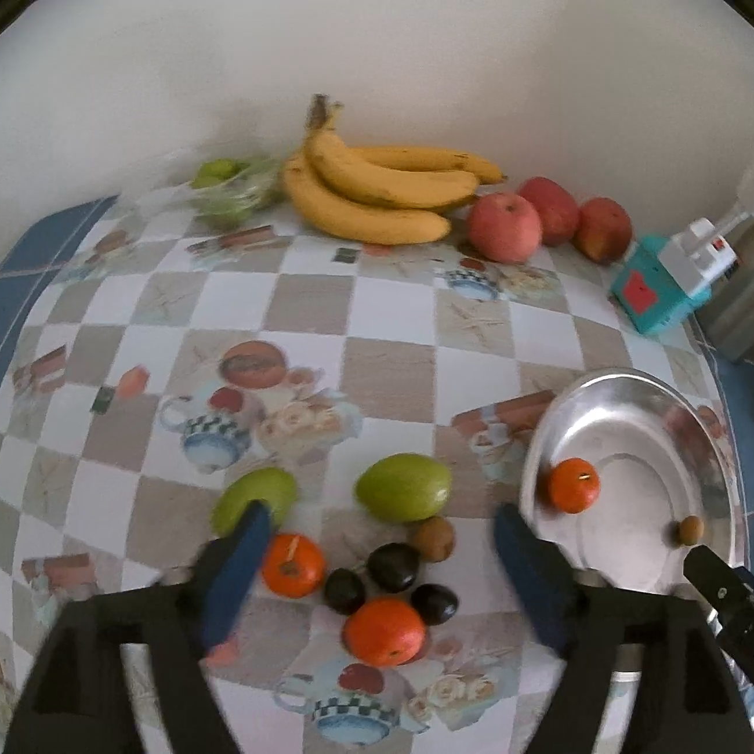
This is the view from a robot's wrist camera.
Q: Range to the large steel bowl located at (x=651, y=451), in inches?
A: It's about 9.2 inches away.
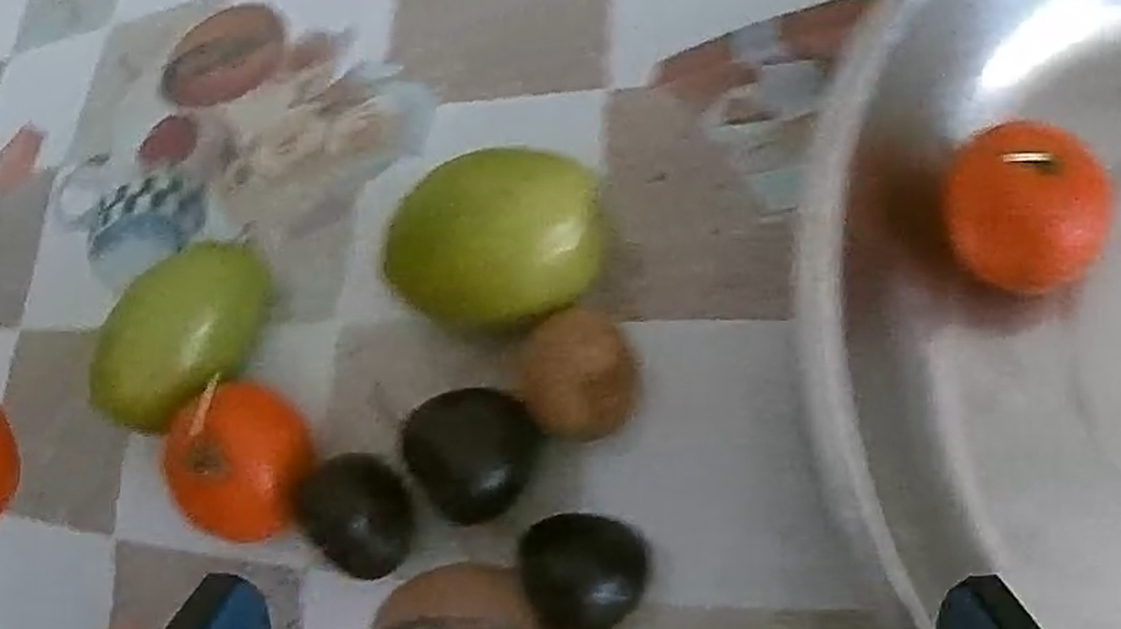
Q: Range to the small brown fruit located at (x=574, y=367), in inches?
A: It's about 6.3 inches away.
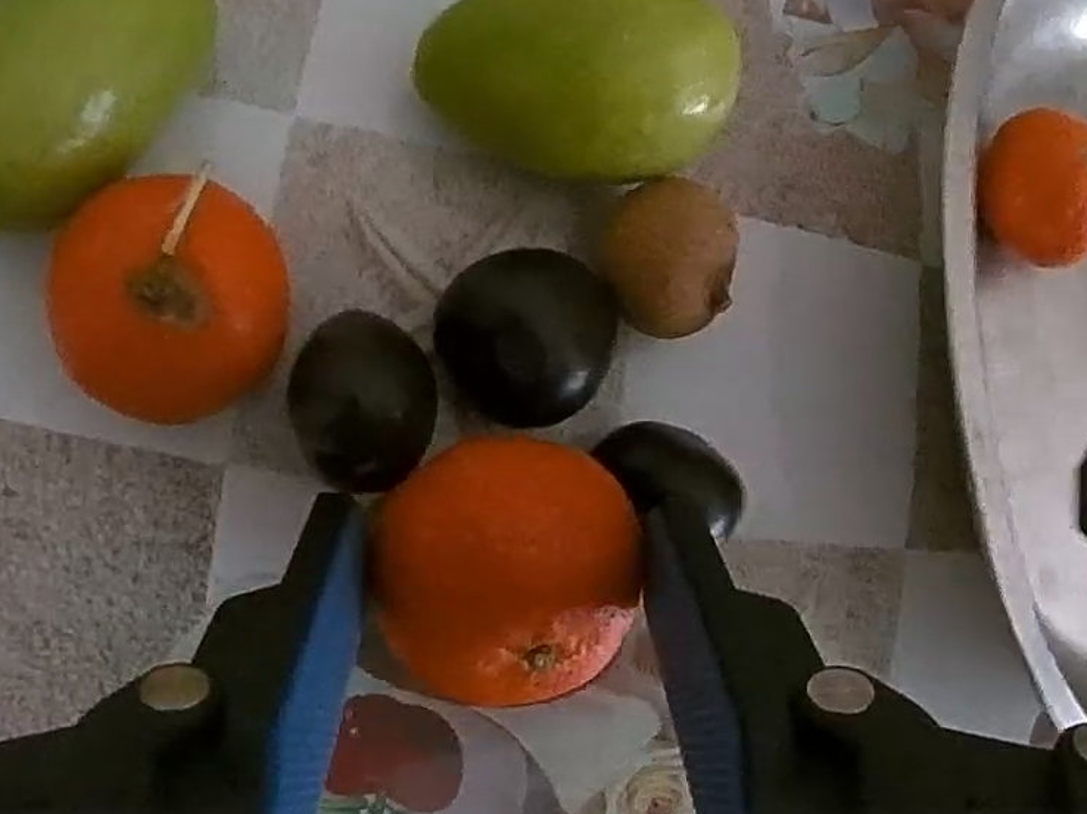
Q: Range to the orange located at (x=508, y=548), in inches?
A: It's about 4.3 inches away.
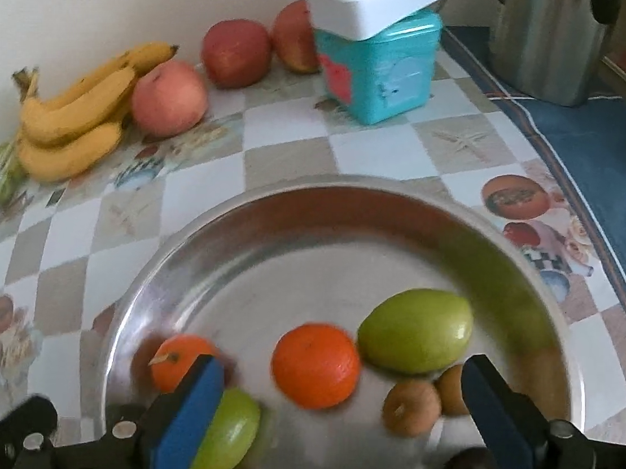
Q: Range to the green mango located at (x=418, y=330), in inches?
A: It's about 5.6 inches away.
